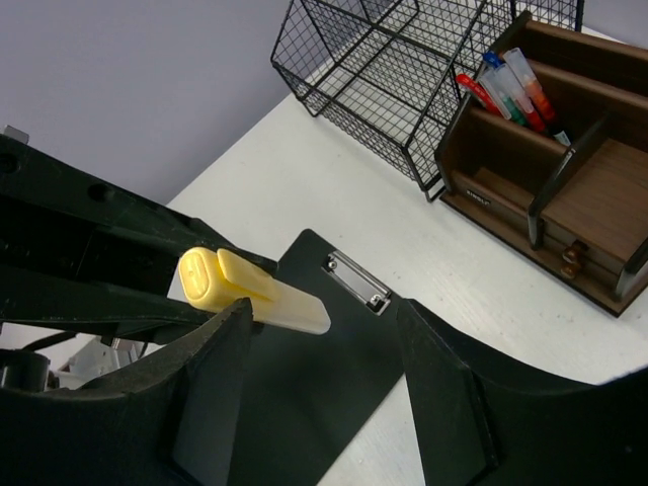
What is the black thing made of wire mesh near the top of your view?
It is a black wire basket.
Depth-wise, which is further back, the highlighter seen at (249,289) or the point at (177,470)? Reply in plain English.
Probably the highlighter seen at (249,289).
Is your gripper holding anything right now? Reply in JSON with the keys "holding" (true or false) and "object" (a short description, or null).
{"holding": true, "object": "yellow and white plastic item"}
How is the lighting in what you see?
The light is rather dim overall, though the tabletop is still clearly visible.
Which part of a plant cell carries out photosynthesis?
The chloroplast
